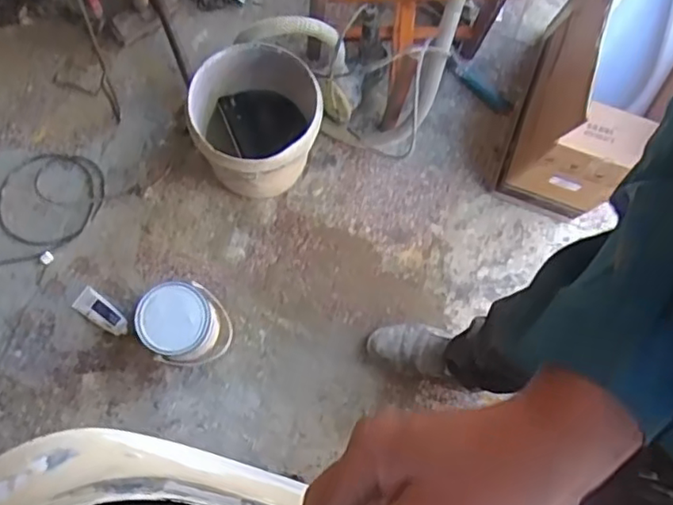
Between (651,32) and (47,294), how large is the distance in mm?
1323

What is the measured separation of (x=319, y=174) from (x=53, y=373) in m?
0.738

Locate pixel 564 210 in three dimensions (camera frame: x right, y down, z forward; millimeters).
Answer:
(489, -91, 1395)

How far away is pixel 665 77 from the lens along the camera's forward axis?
47.94 inches

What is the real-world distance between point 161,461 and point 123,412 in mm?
757

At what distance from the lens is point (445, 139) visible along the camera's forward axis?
1497mm

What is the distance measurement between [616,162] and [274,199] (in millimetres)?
687

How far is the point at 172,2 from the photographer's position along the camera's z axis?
1.484 metres

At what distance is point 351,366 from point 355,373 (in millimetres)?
16

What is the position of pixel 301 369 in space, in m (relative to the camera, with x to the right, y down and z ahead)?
(-0.077, 0.253, 1.342)

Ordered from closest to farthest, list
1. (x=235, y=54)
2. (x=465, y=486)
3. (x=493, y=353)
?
(x=465, y=486) → (x=493, y=353) → (x=235, y=54)

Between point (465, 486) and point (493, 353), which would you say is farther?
point (493, 353)

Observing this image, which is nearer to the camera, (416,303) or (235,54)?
(235,54)

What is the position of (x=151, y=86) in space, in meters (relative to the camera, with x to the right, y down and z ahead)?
(-0.435, -0.389, 1.424)

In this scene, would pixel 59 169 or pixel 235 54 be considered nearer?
pixel 235 54

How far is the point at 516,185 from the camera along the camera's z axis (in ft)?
4.410

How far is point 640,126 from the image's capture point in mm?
1137

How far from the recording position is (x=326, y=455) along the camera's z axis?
4.090ft

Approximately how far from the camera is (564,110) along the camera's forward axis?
1.275m

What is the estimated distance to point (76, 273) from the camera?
1340mm

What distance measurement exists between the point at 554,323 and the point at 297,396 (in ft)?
3.441

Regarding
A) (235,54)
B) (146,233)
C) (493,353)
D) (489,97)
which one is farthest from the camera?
(489,97)

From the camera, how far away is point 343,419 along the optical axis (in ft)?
4.165
